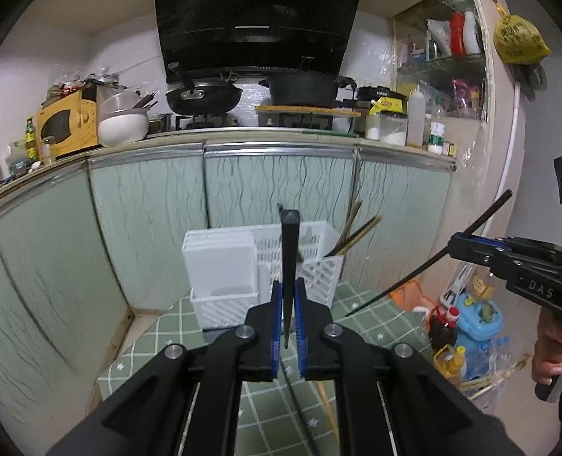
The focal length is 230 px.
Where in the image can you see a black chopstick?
(289,255)

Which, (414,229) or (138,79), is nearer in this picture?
(414,229)

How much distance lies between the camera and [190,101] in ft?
2.261

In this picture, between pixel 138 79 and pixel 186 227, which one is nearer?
pixel 186 227

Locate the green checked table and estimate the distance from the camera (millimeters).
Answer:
[168,332], 362 millimeters

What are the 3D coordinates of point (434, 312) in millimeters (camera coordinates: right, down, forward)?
(532, 292, 615)

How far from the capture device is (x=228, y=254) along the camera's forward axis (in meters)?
0.315

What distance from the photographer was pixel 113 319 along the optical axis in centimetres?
69.2

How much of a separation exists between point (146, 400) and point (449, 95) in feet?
3.895

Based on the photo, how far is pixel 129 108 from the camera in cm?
53.7

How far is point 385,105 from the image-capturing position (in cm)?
80.8

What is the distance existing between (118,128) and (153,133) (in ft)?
0.769

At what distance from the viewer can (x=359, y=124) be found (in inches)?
37.06

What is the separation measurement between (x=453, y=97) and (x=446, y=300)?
0.872m

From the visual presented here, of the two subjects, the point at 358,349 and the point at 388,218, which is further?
the point at 388,218

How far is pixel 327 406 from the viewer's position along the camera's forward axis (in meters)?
0.250

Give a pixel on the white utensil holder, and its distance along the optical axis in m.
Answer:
(227,269), 0.323 m

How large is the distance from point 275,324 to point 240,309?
27.4 centimetres

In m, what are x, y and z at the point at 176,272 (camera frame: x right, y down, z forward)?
(-0.385, 0.163, 0.763)

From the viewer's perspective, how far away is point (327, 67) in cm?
91.7

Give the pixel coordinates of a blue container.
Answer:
(478,321)
